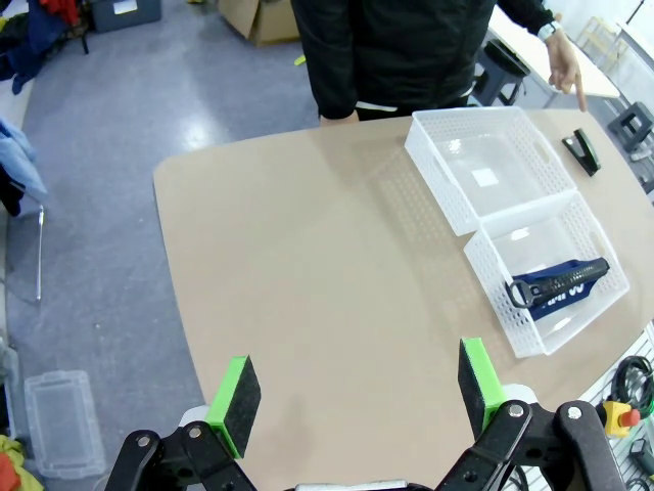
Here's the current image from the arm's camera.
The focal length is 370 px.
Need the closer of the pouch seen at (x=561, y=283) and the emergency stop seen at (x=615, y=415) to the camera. the pouch
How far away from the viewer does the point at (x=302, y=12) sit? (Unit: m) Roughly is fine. approximately 0.51 m
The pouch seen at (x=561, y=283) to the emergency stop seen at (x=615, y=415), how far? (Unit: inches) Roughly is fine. approximately 17 in
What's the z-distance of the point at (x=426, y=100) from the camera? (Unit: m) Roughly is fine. approximately 0.75 m
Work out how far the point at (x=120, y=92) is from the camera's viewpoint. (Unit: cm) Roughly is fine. approximately 174 cm
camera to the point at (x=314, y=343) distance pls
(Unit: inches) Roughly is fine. approximately 18 in
